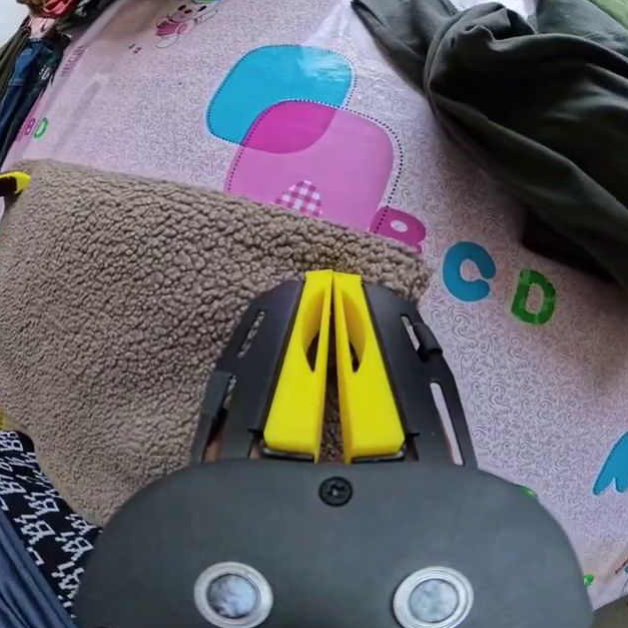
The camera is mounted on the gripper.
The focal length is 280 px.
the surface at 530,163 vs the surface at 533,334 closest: The surface at 530,163.
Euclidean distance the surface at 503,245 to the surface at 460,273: 4.1 centimetres.
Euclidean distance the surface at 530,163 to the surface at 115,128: 39.6 centimetres.
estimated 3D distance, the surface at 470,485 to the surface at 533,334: 18.2 centimetres.
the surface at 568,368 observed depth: 16.7 centimetres.
